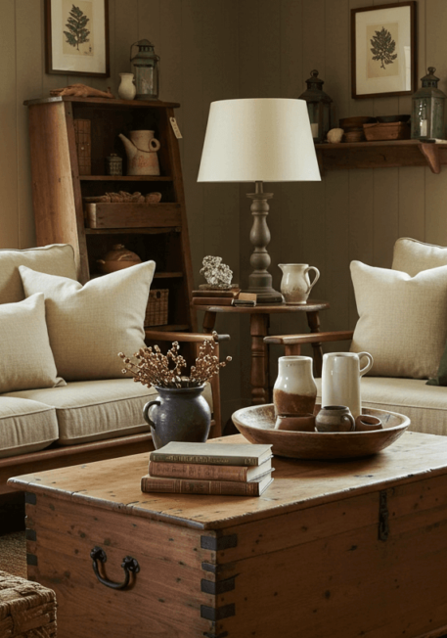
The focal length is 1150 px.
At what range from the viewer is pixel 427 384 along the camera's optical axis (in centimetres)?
435

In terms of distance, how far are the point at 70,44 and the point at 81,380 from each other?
1788mm

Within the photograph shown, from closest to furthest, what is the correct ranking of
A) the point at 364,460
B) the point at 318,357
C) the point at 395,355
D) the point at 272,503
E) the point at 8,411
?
the point at 272,503, the point at 364,460, the point at 8,411, the point at 395,355, the point at 318,357

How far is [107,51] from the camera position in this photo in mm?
5509

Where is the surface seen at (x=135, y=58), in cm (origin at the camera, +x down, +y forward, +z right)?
(-122, 539, -41)

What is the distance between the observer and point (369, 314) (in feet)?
15.3

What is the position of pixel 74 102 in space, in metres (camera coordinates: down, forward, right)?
(-0.97, 5.11, -0.66)

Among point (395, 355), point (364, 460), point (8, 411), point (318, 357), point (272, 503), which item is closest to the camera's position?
point (272, 503)

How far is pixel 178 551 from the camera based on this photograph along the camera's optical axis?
8.04 feet

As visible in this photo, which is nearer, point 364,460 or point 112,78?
point 364,460

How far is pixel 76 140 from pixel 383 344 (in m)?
1.68

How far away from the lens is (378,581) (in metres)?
2.78

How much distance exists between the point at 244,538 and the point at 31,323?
6.57 feet

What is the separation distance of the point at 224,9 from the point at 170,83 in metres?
0.59

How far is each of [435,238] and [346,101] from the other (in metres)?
0.84

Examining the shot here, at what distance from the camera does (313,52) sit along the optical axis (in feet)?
19.1

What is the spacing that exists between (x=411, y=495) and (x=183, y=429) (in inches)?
23.4

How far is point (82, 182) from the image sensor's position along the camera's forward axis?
209 inches

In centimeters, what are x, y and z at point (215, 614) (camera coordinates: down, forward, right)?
(61, 238, -2)

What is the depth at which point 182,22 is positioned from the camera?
19.3 feet

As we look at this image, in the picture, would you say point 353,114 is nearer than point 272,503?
No

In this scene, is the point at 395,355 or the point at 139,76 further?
the point at 139,76

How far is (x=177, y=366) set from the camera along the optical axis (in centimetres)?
304
